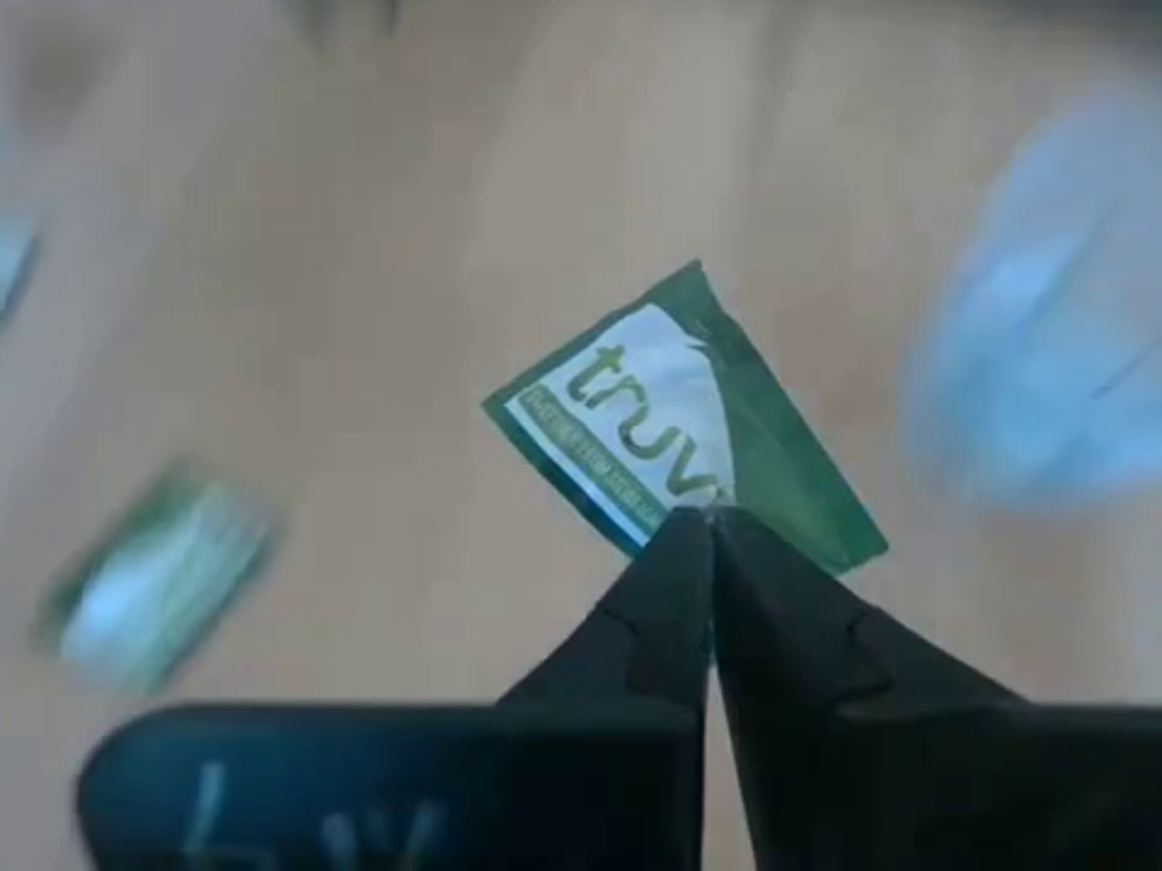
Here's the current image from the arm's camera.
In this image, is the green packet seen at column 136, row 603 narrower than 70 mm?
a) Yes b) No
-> a)
